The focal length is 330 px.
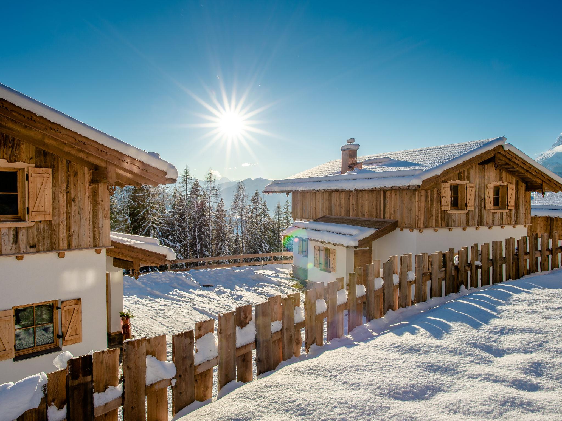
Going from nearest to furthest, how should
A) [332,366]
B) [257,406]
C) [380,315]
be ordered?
[257,406] → [332,366] → [380,315]

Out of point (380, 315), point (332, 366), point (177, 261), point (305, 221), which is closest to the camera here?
point (332, 366)

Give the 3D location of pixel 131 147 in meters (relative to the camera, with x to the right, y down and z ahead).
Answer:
(-2.95, -1.24, 6.57)

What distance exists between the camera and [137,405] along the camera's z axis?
3.26 metres

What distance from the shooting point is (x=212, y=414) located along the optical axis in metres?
3.16

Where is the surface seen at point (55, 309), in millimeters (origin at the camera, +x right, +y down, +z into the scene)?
(-4550, 1992, 6703)

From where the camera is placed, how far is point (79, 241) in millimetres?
6770

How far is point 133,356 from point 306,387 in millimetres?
1761

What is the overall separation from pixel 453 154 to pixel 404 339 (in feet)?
36.3

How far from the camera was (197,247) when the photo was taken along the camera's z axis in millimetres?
32250

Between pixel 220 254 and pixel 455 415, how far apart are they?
108ft

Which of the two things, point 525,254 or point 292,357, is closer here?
point 292,357

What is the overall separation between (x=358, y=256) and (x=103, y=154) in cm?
1063

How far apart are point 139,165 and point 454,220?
38.7 feet

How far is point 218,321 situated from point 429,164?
11.9 metres

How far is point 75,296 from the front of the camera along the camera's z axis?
271 inches

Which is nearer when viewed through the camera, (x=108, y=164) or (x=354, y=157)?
(x=108, y=164)

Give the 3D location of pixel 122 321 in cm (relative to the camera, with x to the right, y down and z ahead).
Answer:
(-435, 306, 916)

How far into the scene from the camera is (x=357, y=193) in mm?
15250

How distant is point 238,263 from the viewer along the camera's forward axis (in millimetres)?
19531

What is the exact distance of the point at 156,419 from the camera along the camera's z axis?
341 centimetres

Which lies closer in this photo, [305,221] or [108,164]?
[108,164]

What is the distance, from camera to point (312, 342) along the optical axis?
5082 mm
